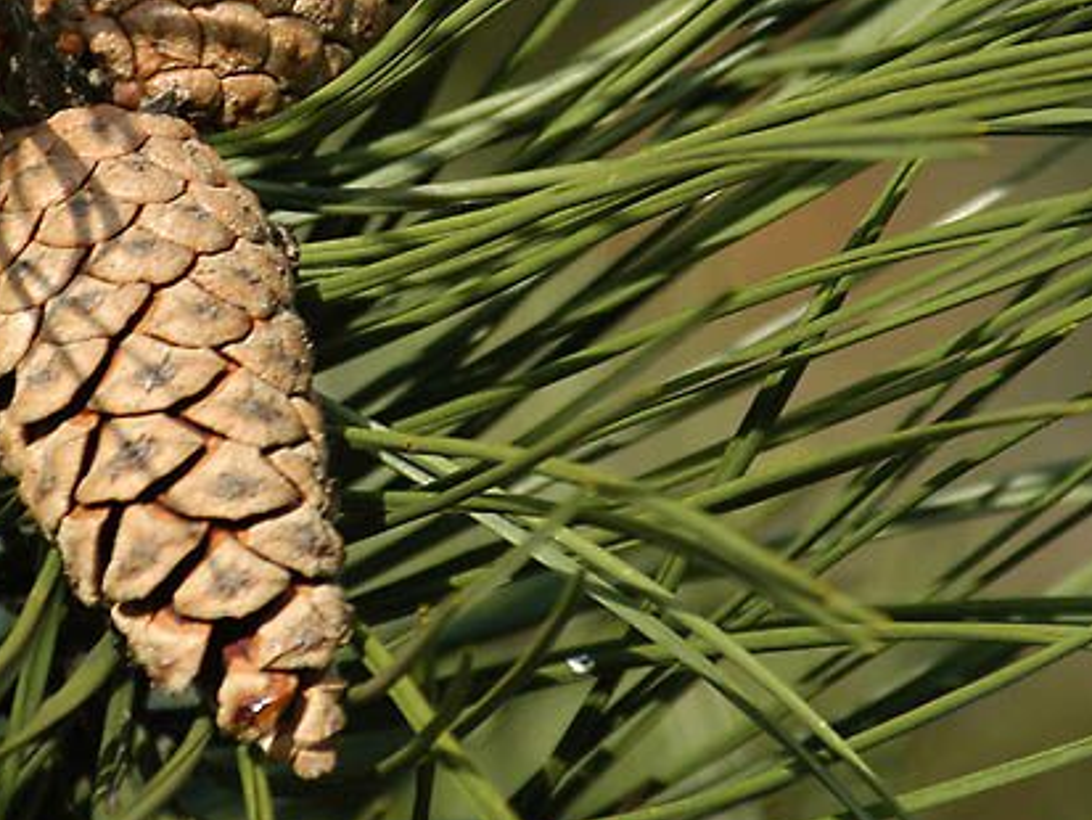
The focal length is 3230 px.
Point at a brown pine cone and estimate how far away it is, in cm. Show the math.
Location: (162, 413)
Endpoints: (46, 123), (305, 773)
Apparent size = sqrt((305 - 46)**2 + (773 - 123)**2) = 700 px
True size ~ 6.5 cm
Depth = focal length * true size / apparent size = 3230 * 6.5 / 700 = 30.0 cm
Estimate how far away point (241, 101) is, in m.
0.330
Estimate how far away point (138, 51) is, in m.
0.327
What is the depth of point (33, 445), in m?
0.302
